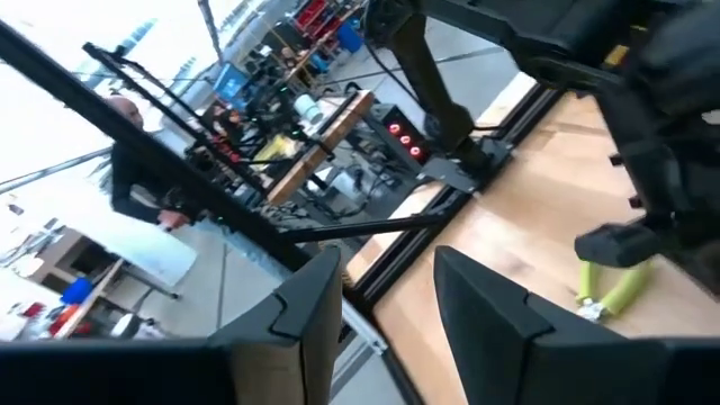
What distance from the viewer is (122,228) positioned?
5.204 metres

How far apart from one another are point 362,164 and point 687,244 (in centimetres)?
282.1

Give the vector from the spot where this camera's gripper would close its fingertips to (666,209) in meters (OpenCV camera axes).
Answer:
(0.216, -0.011, 0.157)

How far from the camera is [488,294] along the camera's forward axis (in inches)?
2.90

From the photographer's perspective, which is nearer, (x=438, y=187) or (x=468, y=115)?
(x=468, y=115)

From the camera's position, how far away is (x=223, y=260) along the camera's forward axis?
4959 millimetres

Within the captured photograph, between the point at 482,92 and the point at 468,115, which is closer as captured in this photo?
the point at 468,115

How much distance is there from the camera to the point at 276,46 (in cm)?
570.0

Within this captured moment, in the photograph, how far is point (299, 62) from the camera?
5.903m

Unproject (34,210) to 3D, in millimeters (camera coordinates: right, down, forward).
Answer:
(-4204, 145, 4706)

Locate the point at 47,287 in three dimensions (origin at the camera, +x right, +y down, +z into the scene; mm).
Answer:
(-3963, 1120, 4629)

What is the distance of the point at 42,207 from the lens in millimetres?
4741

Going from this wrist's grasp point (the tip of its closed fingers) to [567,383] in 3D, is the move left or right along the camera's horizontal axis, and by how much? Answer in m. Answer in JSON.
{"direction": "right", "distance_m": 0.018}

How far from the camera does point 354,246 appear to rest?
2.050 meters

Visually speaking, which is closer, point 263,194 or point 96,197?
point 263,194

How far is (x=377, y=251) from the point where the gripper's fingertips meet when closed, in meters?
0.717

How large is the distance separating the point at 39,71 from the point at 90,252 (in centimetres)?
578.6

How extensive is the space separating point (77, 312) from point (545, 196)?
17.526 feet

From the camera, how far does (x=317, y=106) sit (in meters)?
2.099

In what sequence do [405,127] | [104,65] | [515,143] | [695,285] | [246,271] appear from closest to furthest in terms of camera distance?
1. [695,285]
2. [515,143]
3. [104,65]
4. [405,127]
5. [246,271]

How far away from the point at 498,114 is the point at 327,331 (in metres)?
0.839

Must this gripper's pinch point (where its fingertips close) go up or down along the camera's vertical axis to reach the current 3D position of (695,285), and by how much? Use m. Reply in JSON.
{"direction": "down", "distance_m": 0.066}

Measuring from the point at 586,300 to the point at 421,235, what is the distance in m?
0.331

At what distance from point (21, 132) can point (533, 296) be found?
5.749 meters

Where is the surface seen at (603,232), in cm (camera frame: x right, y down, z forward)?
(19.2, 2.5, 28.4)

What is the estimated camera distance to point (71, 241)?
4927 millimetres

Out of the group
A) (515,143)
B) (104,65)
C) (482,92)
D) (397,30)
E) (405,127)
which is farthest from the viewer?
(482,92)
